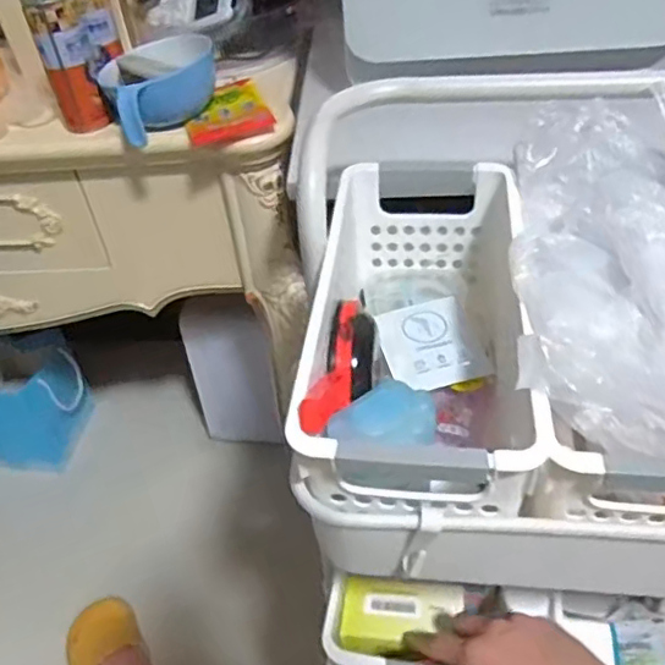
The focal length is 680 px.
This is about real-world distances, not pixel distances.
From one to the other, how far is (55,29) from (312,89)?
0.879ft

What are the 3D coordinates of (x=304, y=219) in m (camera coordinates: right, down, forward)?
(-0.018, -0.075, 0.450)

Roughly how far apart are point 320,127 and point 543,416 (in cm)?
24.6

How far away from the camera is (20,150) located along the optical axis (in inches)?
28.81

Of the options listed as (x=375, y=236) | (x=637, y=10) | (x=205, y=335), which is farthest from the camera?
(x=205, y=335)

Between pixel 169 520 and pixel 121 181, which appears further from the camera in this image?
pixel 169 520

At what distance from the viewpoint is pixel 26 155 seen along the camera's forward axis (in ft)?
2.396

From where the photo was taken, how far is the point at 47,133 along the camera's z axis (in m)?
0.739

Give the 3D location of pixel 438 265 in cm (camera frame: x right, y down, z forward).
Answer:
(8.8, -5.5, 56.7)

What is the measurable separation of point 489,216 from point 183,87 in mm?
360

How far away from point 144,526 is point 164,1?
87.2cm

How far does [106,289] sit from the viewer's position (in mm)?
882

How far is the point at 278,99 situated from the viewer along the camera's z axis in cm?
74.8

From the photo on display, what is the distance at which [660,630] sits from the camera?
0.613 meters

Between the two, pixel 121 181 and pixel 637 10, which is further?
pixel 121 181

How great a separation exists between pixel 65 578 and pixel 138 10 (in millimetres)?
912

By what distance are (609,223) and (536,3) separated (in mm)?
336

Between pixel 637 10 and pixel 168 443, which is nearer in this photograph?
pixel 637 10

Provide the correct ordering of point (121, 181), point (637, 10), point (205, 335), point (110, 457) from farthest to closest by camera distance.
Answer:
point (110, 457), point (205, 335), point (121, 181), point (637, 10)

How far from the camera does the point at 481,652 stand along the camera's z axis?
1.467 ft

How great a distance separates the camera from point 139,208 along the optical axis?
0.812 meters

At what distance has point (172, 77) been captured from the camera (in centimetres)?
69.1

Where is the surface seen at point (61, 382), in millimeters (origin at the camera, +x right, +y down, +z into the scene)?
(-509, 93, 1282)
